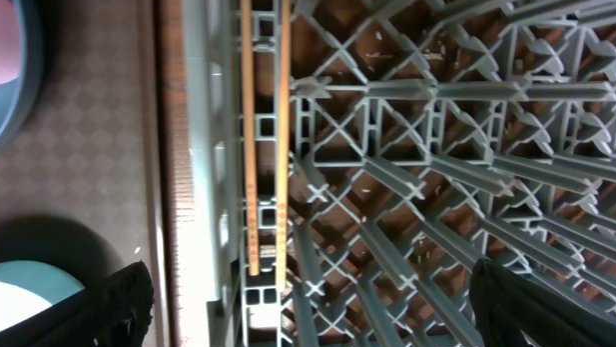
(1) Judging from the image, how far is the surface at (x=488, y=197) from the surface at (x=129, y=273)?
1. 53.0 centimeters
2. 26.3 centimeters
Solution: 2
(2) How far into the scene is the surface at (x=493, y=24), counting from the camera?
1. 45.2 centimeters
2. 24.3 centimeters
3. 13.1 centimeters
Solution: 2
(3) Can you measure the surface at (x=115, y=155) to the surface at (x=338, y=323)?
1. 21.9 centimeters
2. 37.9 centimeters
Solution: 1
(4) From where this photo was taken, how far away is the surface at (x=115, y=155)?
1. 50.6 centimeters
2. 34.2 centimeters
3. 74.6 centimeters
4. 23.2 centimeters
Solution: 4
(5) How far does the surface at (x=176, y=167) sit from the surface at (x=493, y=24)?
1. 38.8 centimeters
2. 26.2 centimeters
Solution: 2
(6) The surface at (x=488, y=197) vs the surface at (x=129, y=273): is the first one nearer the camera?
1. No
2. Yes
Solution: 1
